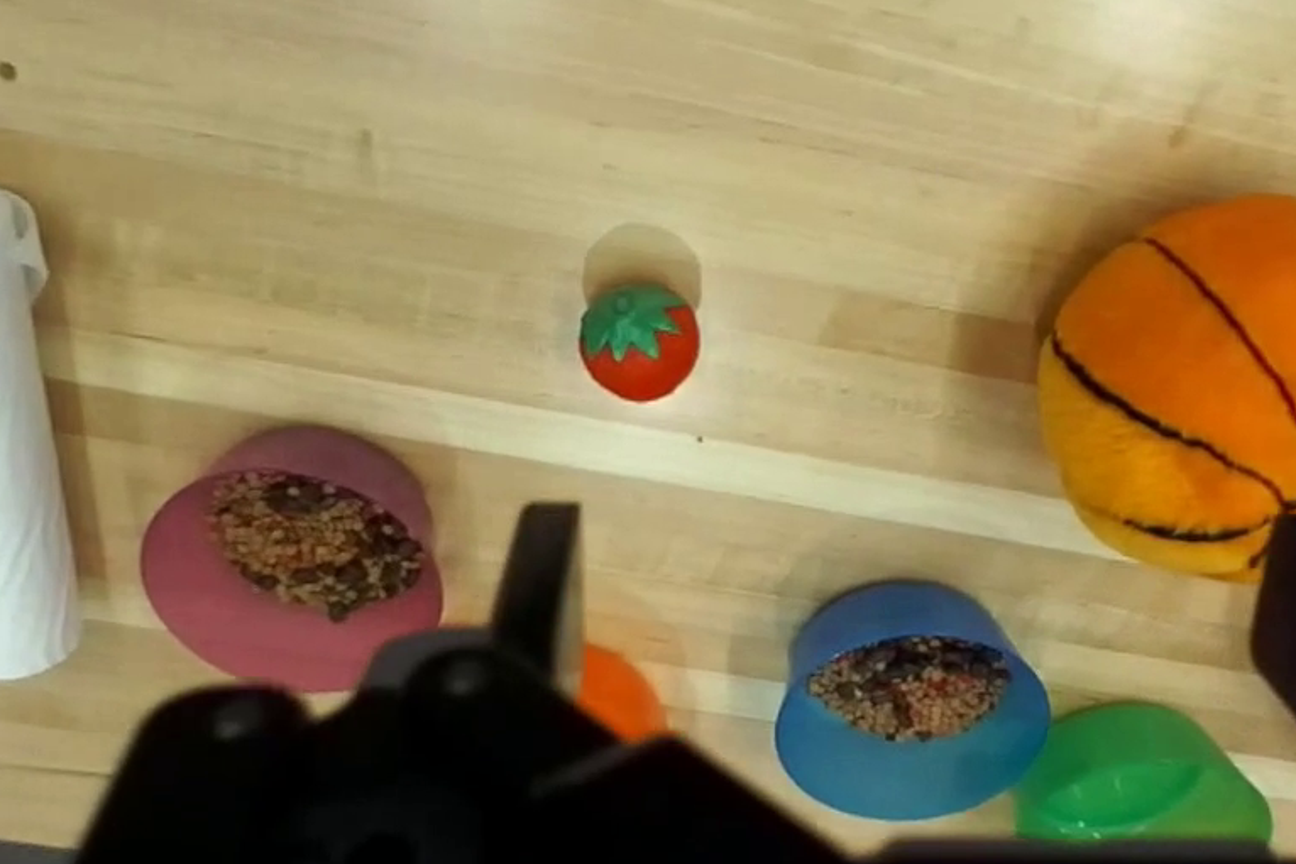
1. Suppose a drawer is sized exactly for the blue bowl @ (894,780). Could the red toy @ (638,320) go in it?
yes
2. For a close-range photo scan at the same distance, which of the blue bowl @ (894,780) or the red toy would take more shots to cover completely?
the blue bowl
